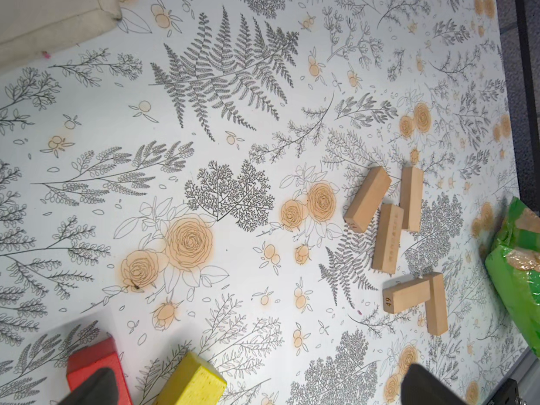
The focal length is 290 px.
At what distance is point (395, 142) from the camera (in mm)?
385

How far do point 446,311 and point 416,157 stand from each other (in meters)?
0.199

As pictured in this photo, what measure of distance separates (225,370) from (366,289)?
0.605 feet

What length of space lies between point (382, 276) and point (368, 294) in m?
0.032

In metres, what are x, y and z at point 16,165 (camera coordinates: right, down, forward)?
(-0.160, -0.022, 0.177)

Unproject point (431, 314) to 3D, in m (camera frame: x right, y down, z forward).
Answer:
(0.215, 0.140, 0.399)

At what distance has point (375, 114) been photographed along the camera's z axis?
36.6cm

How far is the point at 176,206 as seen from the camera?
0.756ft

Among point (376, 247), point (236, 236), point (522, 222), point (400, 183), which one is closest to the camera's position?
point (236, 236)

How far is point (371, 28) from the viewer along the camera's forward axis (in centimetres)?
36.9

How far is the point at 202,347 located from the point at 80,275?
108mm

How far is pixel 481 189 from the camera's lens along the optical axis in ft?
1.645

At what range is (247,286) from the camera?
0.858ft

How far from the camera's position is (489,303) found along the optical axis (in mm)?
505

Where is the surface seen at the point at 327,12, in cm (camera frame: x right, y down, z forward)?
(6.1, -19.2, 33.0)

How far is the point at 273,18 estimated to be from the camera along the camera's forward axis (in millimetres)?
291

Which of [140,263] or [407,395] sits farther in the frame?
[140,263]

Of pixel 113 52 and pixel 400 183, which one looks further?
pixel 400 183

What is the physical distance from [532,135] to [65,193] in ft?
2.589

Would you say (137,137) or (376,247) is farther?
(376,247)

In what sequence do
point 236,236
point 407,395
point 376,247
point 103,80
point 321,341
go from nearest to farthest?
point 407,395
point 103,80
point 236,236
point 321,341
point 376,247

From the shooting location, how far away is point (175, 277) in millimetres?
227

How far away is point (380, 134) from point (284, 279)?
209mm
